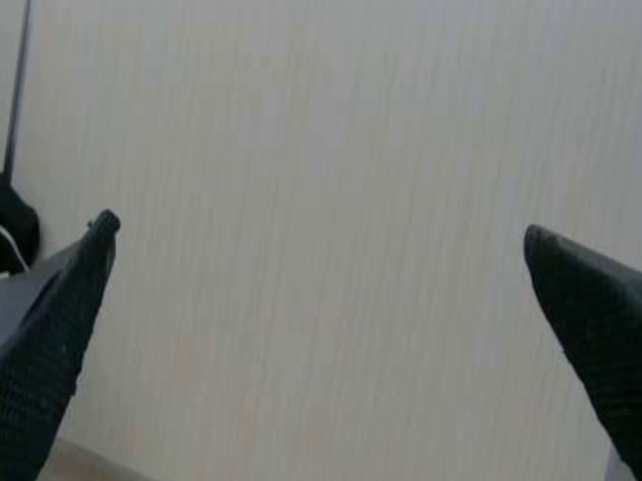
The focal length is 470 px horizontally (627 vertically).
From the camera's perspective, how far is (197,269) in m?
0.961

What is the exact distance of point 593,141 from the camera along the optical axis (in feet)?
2.815

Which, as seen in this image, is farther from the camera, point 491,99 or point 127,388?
point 127,388

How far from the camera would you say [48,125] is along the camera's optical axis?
3.271ft

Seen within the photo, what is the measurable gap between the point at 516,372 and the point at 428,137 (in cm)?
35.6

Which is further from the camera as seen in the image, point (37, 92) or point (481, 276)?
point (37, 92)

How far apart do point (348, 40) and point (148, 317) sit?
581 millimetres

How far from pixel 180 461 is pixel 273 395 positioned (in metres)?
0.234

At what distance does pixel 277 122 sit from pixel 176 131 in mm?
211

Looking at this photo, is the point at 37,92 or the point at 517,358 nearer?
the point at 517,358

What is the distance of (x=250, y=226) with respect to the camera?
3.096 ft

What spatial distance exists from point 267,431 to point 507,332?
1.564 feet

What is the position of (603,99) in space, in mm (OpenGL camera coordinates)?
(483, 181, -854)

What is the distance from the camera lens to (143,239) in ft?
3.199

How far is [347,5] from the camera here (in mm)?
906

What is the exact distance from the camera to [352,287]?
920mm

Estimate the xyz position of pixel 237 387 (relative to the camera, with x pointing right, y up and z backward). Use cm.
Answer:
(-16.9, -22.4, -95.6)

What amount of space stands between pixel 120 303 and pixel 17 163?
1.100ft

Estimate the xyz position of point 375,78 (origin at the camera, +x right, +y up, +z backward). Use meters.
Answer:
(0.100, 0.226, -0.903)

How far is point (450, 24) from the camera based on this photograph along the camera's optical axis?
88.3 centimetres

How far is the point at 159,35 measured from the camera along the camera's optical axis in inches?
37.69
